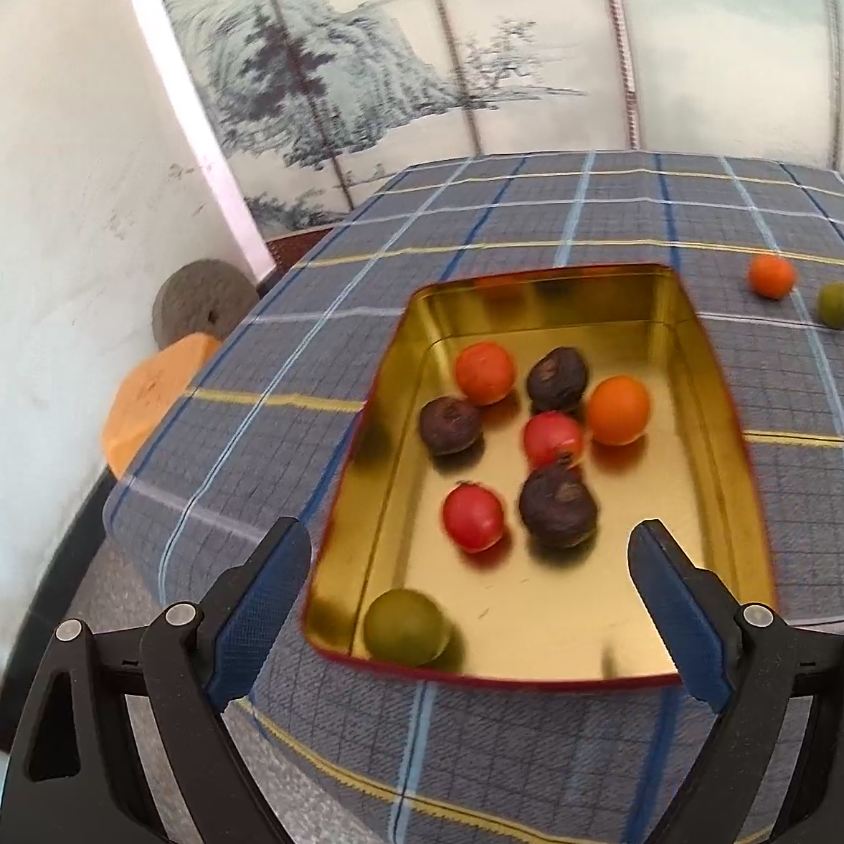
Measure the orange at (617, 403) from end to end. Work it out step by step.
Actual span ≈ 3.6 cm
Opposite edges: (617, 376), (617, 445)
Span in pixels = 445 - 376 = 69 px
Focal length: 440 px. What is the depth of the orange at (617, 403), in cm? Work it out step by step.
Distance = focal length × actual span / span in pixels = 440 × 3.6 / 69 = 23.0 cm
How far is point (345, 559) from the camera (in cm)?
18.8
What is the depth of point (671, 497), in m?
0.201
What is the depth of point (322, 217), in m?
1.466
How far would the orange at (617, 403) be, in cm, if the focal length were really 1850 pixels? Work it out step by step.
Distance = focal length × actual span / span in pixels = 1850 × 3.6 / 69 = 96.5 cm
